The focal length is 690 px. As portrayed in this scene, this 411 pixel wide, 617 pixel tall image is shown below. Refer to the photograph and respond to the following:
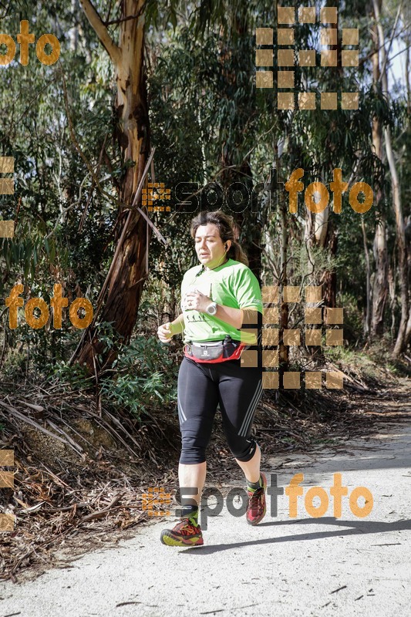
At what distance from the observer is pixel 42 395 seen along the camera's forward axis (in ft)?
18.9

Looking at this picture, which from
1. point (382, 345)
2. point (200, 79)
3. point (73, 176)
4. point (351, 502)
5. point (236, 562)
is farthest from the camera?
point (382, 345)

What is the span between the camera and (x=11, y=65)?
10.6 m

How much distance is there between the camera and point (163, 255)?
25.0ft

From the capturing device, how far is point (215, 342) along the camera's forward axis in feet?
13.1

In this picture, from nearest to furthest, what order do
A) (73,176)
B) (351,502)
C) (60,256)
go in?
1. (351,502)
2. (60,256)
3. (73,176)

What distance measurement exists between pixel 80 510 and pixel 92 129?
4838mm

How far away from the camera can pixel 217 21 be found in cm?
811

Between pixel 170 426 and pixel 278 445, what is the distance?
54.7 inches

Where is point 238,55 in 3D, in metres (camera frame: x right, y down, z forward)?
(0.43, -3.30, 9.07)

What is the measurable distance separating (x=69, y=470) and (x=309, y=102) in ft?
19.8

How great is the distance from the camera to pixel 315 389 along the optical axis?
10023mm

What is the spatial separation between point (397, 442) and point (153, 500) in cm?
346

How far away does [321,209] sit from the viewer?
11867 mm

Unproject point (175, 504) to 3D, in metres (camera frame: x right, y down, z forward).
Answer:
(-0.21, 1.36, 4.79)

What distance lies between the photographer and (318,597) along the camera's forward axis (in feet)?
10.4

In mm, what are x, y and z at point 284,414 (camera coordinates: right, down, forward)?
(969, 1306, 8539)

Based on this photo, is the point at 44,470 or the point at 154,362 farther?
the point at 154,362

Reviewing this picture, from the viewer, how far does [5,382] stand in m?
6.09

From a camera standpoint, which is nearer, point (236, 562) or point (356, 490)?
point (236, 562)

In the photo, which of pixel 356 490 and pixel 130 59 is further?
pixel 130 59

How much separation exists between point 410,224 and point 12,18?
16918 millimetres

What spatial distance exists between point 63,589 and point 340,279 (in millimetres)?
18928
